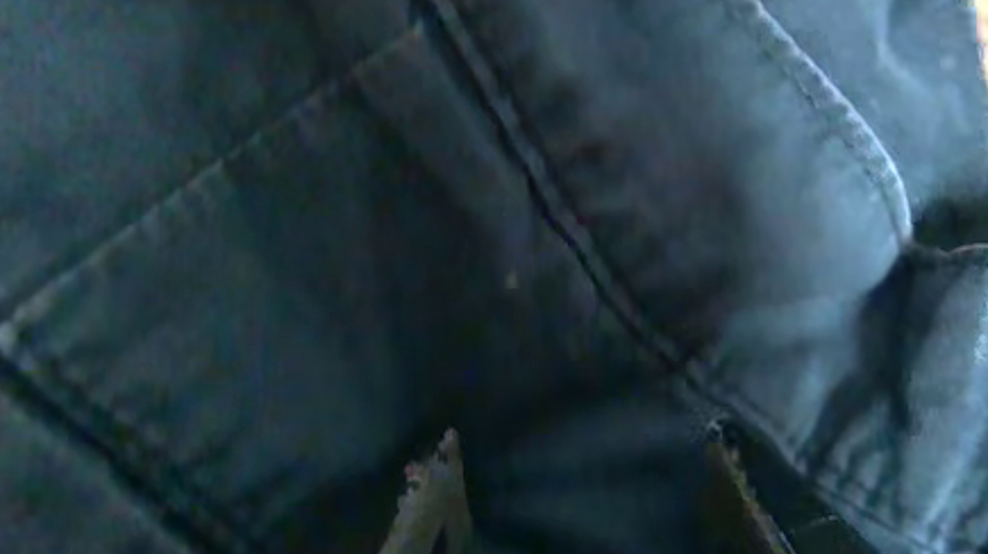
vertical distance from gripper axis to the navy fabric @ (530, 130) (gripper frame)? Answer: It's 0.022 m up.
Along the approach vector, what's the offset from the TCP to the navy fabric @ (530, 130)? Answer: The navy fabric @ (530, 130) is 0.062 m ahead.
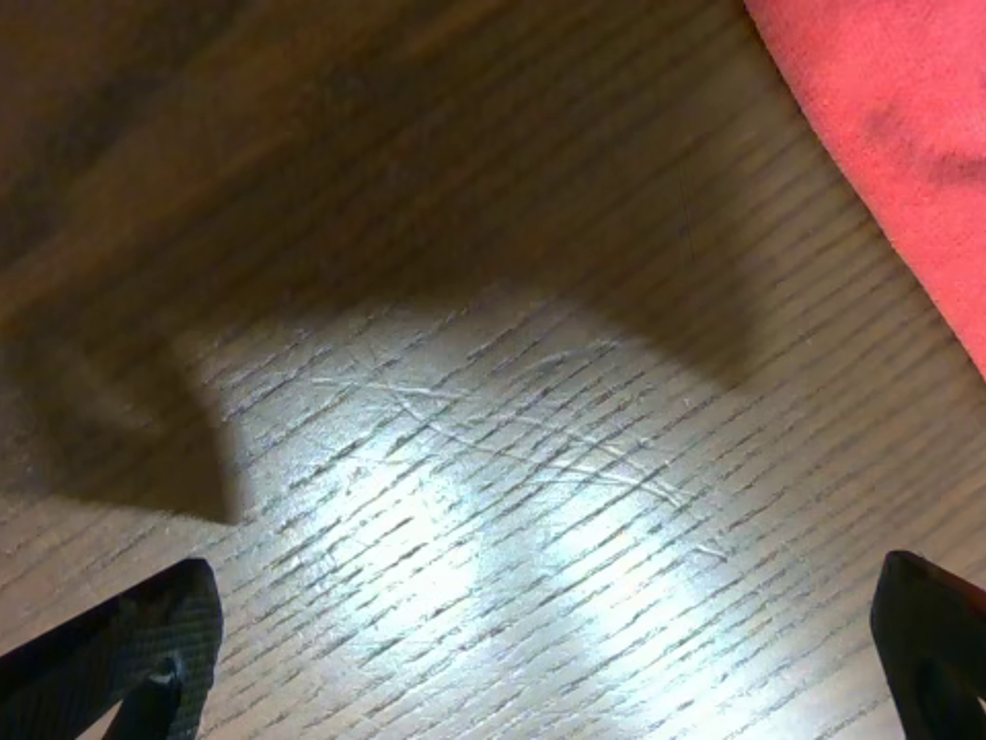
vertical distance from gripper axis to the red garment @ (935, 186) (gripper frame)? Answer: It's 0.054 m up.
Along the approach vector, what's the offset from the TCP to the red garment @ (935, 186)? Answer: The red garment @ (935, 186) is 0.036 m ahead.
